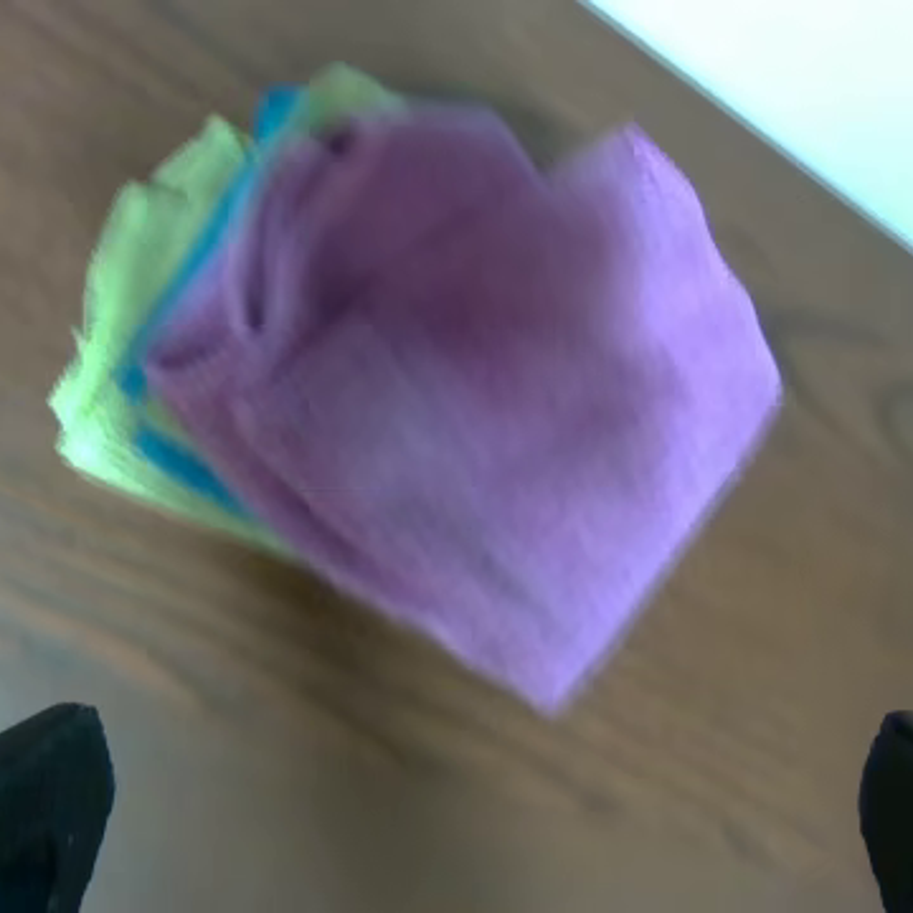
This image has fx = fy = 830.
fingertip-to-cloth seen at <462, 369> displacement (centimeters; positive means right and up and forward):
[0, 0, 13]
